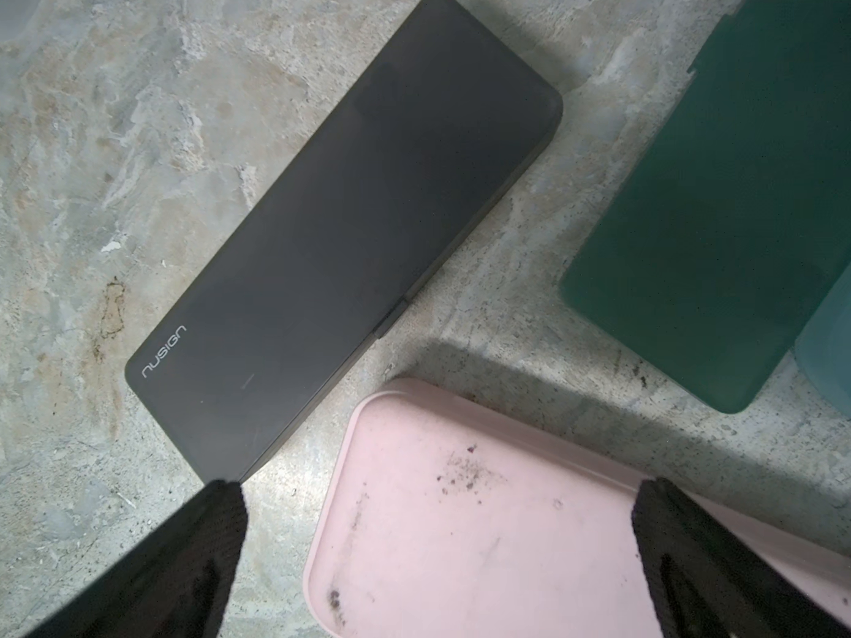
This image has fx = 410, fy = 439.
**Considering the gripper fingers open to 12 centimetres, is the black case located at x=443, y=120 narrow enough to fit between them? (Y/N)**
Y

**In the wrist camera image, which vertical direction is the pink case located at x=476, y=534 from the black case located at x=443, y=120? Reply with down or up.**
Down

